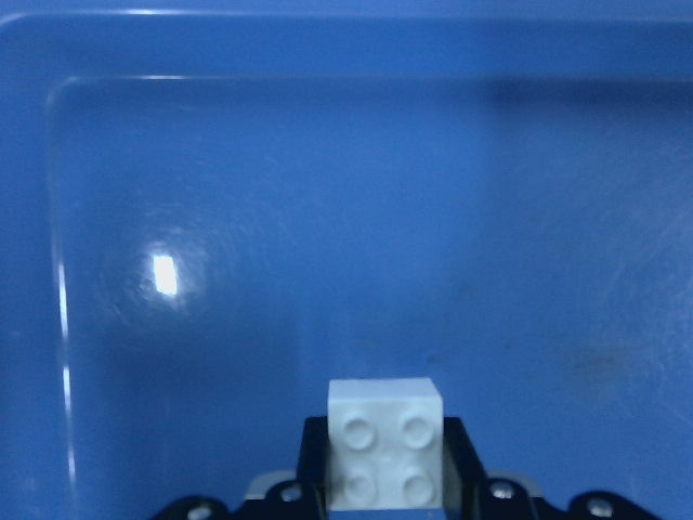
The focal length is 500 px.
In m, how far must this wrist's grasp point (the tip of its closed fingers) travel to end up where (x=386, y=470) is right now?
0.020

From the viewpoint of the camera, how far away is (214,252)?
0.634 ft

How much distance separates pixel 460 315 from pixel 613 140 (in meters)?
0.090

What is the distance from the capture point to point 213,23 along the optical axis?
0.159 metres

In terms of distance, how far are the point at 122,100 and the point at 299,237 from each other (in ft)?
0.269

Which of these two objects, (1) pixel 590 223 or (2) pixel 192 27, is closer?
(2) pixel 192 27

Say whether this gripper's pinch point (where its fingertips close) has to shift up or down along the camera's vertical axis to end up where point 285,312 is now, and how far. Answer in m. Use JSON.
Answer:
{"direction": "up", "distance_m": 0.038}

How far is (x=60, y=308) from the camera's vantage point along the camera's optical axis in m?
0.192

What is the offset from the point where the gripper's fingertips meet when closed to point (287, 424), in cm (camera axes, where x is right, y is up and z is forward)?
(-3.7, -0.8, 4.3)

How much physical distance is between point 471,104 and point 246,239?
10.0cm

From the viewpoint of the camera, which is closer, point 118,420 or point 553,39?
point 553,39

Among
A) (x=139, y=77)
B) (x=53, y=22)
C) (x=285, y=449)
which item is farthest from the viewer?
(x=285, y=449)

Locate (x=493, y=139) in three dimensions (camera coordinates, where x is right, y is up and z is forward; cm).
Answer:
(5.5, 4.7, 19.2)

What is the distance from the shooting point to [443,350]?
0.201 metres

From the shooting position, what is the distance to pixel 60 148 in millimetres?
185

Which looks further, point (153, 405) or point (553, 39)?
point (153, 405)

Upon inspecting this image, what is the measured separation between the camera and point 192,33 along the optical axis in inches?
6.44

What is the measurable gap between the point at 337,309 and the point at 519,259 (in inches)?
2.93

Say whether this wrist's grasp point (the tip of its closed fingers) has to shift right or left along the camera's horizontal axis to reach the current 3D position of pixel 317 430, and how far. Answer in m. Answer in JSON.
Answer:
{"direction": "left", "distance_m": 0.022}

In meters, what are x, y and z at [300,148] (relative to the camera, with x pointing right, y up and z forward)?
(-0.018, 0.043, 0.190)

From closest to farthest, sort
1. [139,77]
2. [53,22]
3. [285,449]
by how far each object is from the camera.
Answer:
[53,22]
[139,77]
[285,449]

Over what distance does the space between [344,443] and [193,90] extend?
5.32 inches

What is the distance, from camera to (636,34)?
16.7cm

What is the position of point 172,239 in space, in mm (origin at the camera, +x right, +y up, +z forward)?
(-68, 8, 192)

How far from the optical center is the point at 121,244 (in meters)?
0.191

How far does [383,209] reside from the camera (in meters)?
0.194
